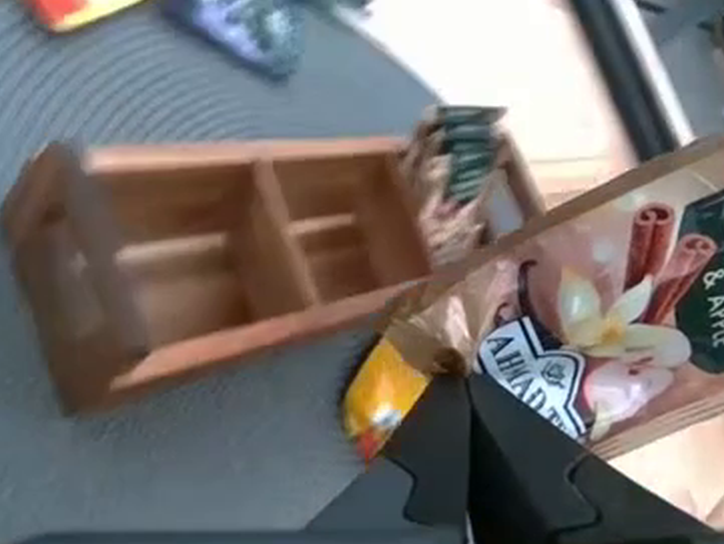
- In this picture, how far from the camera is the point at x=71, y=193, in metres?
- 0.200 metres
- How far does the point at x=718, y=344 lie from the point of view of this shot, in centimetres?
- 11.5 centimetres
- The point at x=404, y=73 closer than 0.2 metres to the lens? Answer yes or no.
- No
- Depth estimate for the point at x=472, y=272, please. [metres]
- 0.109 metres
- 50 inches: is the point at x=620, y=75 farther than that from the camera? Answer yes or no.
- No
